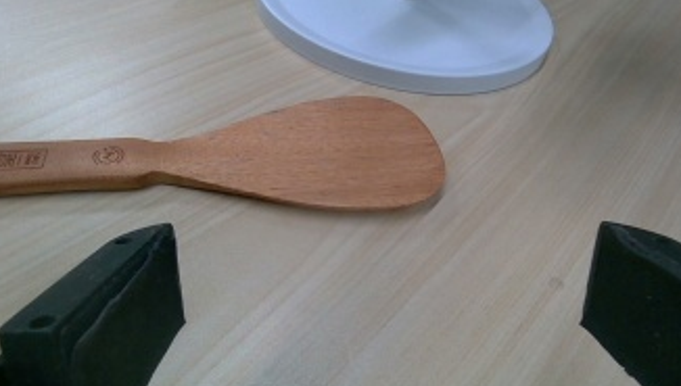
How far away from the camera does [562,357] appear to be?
0.162m

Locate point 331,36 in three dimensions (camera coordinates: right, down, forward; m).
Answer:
(-0.006, -0.091, 0.268)

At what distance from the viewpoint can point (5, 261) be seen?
0.156m

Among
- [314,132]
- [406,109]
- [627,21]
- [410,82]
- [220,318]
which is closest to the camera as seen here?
[220,318]

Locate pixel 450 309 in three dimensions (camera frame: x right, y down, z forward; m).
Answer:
(0.041, 0.044, 0.168)

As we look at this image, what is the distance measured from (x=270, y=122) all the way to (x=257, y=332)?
103 millimetres

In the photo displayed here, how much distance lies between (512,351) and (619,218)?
0.100 metres

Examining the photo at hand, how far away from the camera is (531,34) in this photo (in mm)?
305

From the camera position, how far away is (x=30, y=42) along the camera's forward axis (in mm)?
242

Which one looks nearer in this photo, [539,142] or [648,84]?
[539,142]

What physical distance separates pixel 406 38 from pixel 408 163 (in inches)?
4.18

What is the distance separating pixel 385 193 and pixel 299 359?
0.261ft

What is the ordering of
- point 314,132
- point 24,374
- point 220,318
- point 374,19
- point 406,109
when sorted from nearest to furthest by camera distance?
point 24,374 < point 220,318 < point 314,132 < point 406,109 < point 374,19

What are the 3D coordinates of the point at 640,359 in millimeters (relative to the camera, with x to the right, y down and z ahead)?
(53, 30, 79)

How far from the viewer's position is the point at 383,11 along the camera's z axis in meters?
0.299

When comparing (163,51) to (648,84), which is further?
(648,84)

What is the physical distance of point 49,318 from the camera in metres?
0.060

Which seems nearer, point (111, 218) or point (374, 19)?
point (111, 218)

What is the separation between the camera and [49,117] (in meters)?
0.206

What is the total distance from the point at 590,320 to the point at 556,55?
0.268 m

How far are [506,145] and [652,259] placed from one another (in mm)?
171

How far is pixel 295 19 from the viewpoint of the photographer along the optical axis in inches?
10.83

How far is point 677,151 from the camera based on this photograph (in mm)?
259
